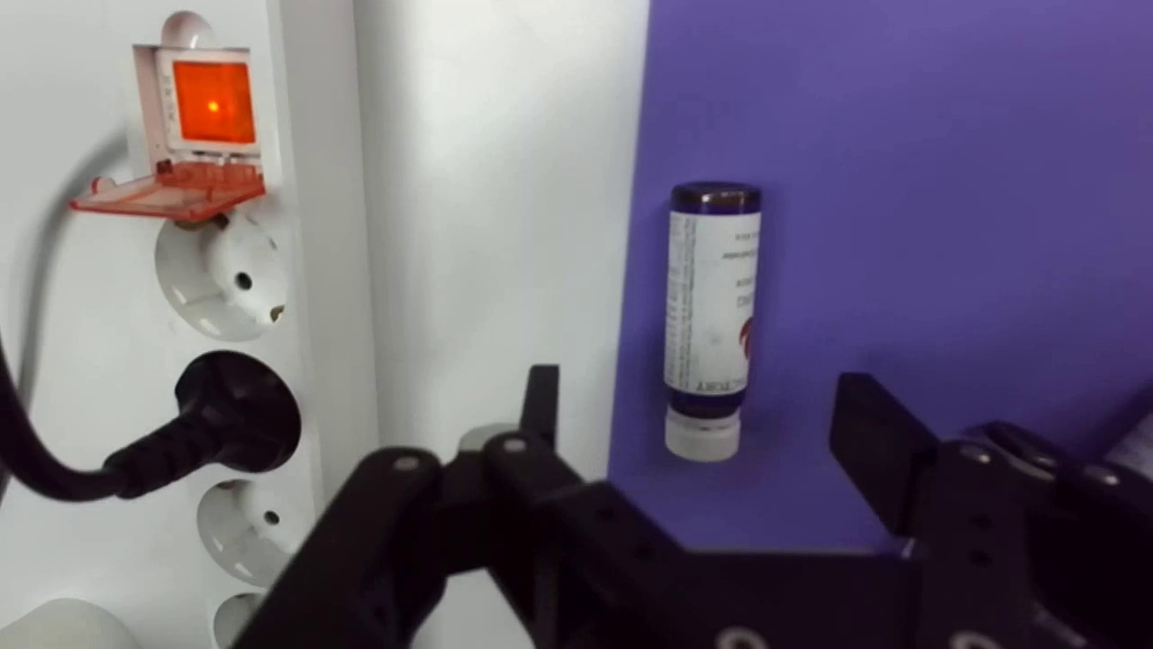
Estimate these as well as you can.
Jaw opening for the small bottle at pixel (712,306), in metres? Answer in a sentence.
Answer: Measured across, the small bottle at pixel (712,306) comes to 0.024 metres.
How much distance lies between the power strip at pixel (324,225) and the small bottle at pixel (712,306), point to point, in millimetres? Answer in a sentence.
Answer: As the crow flies, the power strip at pixel (324,225) to the small bottle at pixel (712,306) is 112 millimetres.
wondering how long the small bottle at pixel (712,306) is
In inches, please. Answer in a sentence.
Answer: The maximum extent of the small bottle at pixel (712,306) is roughly 3.3 inches.
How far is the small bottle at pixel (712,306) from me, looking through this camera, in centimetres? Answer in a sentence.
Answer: The depth of the small bottle at pixel (712,306) is 18.6 centimetres.
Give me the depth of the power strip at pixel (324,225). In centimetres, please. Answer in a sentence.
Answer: The range from the camera to the power strip at pixel (324,225) is 18.8 centimetres.
